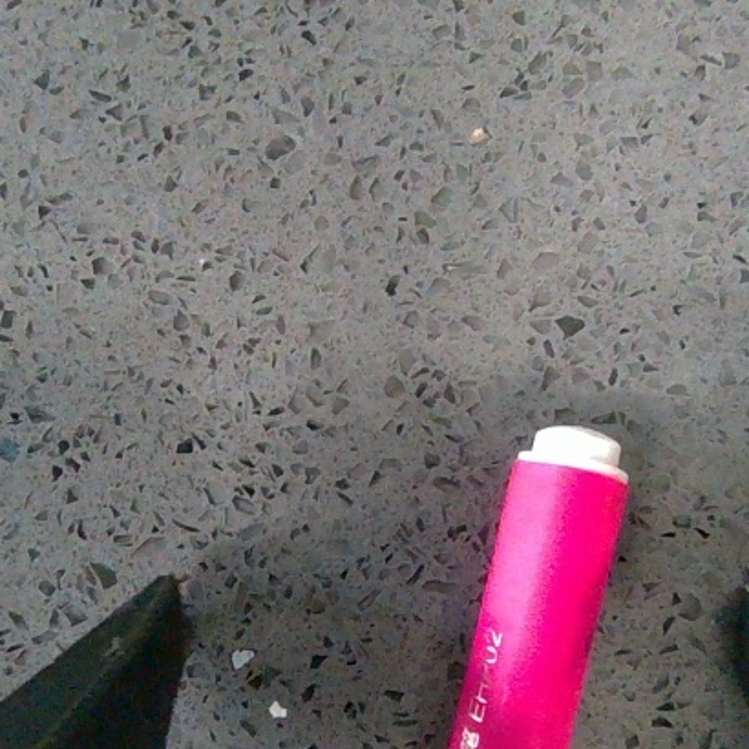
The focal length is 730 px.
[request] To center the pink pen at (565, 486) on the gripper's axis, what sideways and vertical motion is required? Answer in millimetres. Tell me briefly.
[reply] Go 14 mm to the right and 19 mm up.
